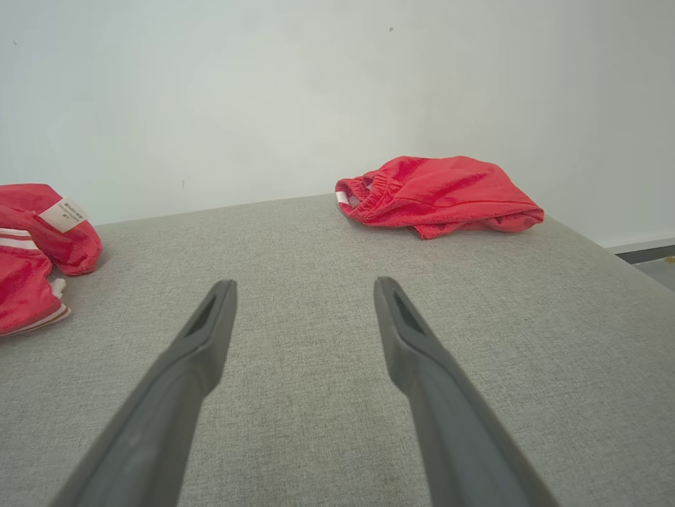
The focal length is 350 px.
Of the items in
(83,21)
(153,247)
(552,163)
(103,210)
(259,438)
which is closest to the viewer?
(259,438)

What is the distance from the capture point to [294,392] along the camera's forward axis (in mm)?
199

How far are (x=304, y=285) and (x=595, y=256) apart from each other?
0.28 metres

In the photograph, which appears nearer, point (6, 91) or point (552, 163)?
point (6, 91)

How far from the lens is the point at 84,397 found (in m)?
0.20

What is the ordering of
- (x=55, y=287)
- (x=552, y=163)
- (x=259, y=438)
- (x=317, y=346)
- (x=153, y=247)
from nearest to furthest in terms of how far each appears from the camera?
(x=259, y=438) → (x=317, y=346) → (x=55, y=287) → (x=153, y=247) → (x=552, y=163)

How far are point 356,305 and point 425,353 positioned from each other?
18.3 centimetres

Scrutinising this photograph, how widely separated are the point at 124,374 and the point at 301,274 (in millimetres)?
152

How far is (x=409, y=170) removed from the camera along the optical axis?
439mm

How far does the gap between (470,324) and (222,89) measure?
1.752 feet

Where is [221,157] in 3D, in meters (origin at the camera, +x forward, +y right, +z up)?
(0.611, -0.206, 0.170)

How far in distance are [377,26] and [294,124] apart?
0.20m

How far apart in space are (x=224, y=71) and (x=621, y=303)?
1.949 ft

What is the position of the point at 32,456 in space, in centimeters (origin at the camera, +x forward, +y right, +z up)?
(16.6, -16.9, -11.2)

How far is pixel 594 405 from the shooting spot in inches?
7.49

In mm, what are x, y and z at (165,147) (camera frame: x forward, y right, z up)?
(588, -297, 183)

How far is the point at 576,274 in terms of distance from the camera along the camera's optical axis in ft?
0.99

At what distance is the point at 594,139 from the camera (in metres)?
0.72

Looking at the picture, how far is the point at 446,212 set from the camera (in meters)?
0.34

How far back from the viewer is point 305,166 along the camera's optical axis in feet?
2.12

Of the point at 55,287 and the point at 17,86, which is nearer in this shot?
the point at 55,287

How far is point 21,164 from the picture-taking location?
1.822 feet

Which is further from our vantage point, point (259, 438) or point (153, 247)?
point (153, 247)
